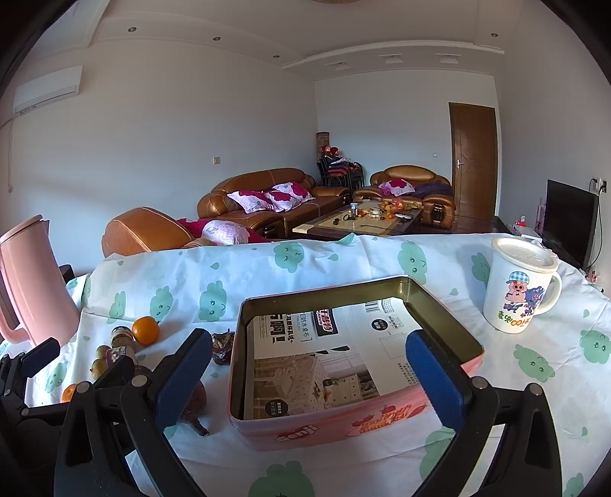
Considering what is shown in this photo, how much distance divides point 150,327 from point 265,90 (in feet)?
12.80

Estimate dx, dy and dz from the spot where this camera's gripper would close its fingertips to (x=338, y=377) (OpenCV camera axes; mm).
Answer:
(27, 68, 67)

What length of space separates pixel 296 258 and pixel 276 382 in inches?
6.84

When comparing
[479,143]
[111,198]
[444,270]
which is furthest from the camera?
[479,143]

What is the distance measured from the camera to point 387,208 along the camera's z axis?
1998 mm

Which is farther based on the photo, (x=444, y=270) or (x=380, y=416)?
(x=444, y=270)

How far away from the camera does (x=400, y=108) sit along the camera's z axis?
10.921 feet

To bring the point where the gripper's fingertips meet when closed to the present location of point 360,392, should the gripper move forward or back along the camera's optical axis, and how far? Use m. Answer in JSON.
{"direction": "forward", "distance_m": 0.048}

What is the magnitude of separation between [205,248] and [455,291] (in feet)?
1.26

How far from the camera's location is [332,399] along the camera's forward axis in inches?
6.89

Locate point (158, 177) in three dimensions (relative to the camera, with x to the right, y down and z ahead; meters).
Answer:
(-1.564, -0.893, 1.973)

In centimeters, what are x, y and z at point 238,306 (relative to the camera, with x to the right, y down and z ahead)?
(-9.4, 5.7, 30.1)

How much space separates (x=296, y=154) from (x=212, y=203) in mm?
2099

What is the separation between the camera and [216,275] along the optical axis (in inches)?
12.62

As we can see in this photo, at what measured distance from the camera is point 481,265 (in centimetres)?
29.1

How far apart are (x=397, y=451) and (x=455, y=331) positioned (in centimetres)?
12.1

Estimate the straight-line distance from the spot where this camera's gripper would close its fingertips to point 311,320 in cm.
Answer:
14.1

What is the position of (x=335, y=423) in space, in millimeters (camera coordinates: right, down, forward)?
(17, 103, 126)

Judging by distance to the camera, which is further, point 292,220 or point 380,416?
point 292,220

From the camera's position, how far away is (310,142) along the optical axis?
4.08 m

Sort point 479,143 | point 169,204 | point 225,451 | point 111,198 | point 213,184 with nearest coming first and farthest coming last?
point 225,451, point 111,198, point 169,204, point 213,184, point 479,143

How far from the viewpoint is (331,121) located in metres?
4.04

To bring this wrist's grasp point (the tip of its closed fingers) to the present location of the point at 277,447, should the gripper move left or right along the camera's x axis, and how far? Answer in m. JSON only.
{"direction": "left", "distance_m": 0.024}

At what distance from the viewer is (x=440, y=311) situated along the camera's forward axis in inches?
8.16

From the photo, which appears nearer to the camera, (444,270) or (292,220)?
(444,270)

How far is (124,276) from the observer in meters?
0.32

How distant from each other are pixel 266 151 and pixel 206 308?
11.330 ft
